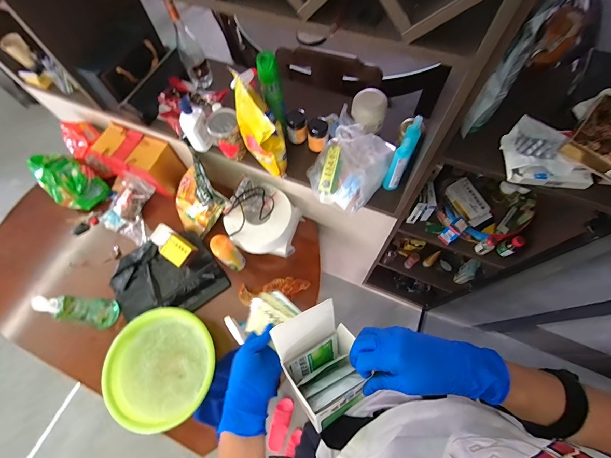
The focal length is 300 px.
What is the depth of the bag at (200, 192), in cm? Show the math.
Edge pixels: (194, 155), (202, 238)
Physical size ≈ 30.3 cm
Size in pixels = sqrt((202 - 194)^2 + (238 - 155)^2) = 83 px
Distance from the camera = focal length * physical size / size in pixels = 300 * 30.3 / 83 = 109.5 cm
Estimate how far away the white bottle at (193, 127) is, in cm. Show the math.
Edge pixels: (186, 96), (201, 152)
Physical size ≈ 18.7 cm
Size in pixels = sqrt((201 - 186)^2 + (152 - 96)^2) = 58 px
Distance from the camera = focal length * physical size / size in pixels = 300 * 18.7 / 58 = 96.7 cm
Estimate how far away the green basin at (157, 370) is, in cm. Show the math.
Edge pixels: (157, 307), (157, 433)
Physical size ≈ 39.1 cm
Size in pixels = 433 - 307 = 126 px
Distance from the camera = focal length * physical size / size in pixels = 300 * 39.1 / 126 = 93.1 cm
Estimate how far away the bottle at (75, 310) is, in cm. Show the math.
Edge pixels: (30, 304), (119, 316)
Physical size ≈ 28.6 cm
Size in pixels = sqrt((119 - 30)^2 + (316 - 304)^2) = 90 px
Distance from the camera = focal length * physical size / size in pixels = 300 * 28.6 / 90 = 95.3 cm
